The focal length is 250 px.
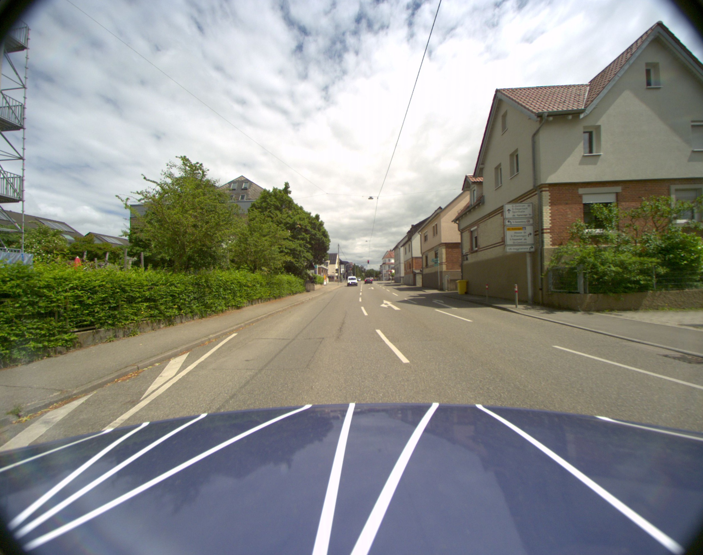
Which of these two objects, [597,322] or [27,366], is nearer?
[27,366]

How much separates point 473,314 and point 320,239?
17.1 meters

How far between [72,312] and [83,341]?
66 centimetres

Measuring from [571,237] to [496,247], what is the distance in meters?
4.19

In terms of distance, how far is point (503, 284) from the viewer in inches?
550

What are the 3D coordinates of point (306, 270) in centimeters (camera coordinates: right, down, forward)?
(-468, -104, 2503)

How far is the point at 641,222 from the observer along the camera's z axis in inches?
414

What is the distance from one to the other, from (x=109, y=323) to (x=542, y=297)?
1494 centimetres

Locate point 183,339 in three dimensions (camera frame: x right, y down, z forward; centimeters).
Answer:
(-456, 160, 665)

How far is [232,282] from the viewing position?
1115 centimetres

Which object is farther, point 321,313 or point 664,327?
point 321,313

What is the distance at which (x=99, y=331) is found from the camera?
5.73 meters

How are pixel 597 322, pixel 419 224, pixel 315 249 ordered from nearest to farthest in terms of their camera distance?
pixel 597 322 < pixel 315 249 < pixel 419 224

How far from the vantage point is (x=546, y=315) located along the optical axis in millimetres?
8916

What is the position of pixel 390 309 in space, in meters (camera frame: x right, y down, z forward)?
(1.79, 1.41, 11.79)

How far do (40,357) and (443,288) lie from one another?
2489cm

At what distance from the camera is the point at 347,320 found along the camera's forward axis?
9.82 meters

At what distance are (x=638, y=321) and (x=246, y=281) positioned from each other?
47.4 feet

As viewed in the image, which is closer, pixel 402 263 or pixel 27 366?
pixel 27 366

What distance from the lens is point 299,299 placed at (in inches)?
724

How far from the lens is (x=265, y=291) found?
15.1 meters

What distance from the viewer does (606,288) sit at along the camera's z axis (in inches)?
359

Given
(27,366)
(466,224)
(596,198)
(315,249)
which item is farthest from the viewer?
(315,249)
